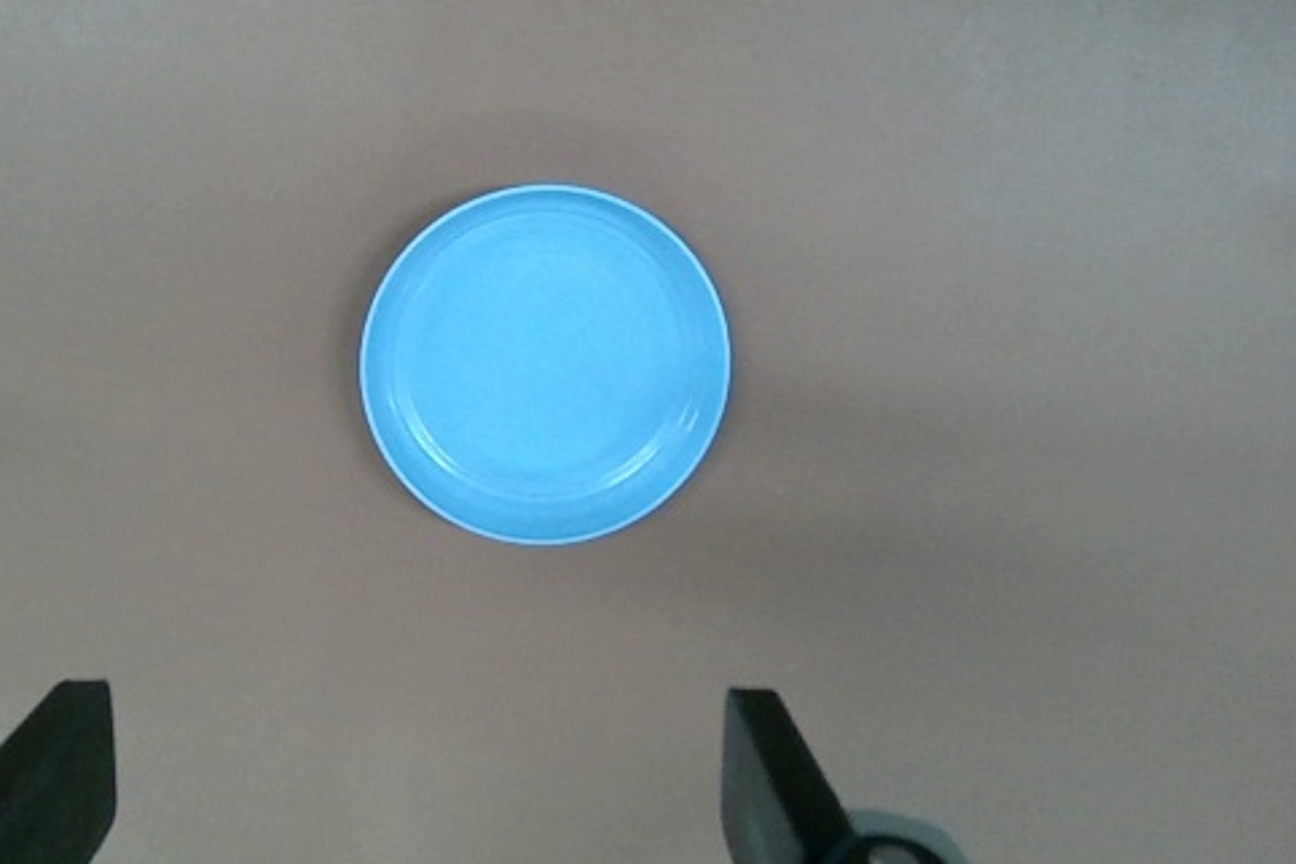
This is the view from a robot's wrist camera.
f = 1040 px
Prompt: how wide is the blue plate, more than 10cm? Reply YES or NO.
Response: YES

